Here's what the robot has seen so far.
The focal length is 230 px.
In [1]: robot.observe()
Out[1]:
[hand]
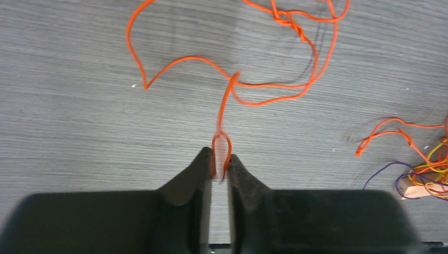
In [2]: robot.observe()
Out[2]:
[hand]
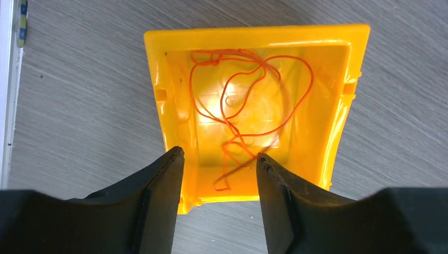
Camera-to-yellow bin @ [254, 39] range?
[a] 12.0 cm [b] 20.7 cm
a
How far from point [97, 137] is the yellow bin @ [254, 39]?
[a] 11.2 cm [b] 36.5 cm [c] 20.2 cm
c
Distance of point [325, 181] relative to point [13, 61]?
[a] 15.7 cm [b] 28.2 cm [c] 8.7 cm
b
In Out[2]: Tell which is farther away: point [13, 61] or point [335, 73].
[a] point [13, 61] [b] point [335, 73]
a
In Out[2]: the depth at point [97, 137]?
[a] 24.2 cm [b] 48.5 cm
a
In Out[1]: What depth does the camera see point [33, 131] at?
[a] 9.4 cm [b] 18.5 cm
b
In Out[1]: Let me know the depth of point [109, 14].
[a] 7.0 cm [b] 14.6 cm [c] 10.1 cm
b
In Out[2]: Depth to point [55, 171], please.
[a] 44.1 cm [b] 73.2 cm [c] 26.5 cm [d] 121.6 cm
c
